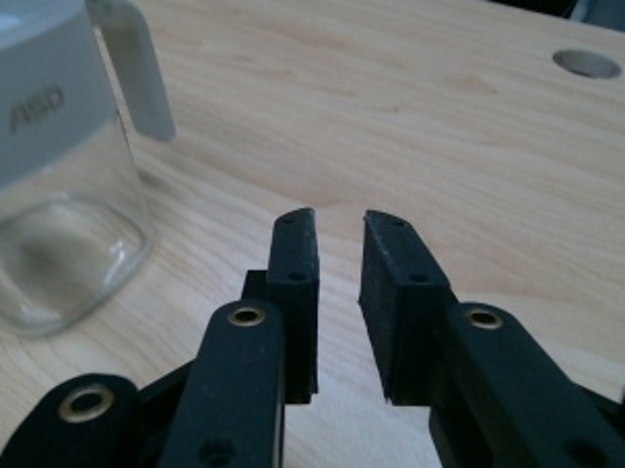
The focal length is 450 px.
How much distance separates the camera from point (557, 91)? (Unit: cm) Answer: It's 31.9cm away.
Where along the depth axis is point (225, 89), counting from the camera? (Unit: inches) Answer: 11.9in.
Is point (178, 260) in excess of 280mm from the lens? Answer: No.
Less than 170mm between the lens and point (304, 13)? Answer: No.
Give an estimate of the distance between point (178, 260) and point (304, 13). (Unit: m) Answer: Around 0.297m.
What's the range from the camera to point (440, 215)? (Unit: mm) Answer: Roughly 225mm.
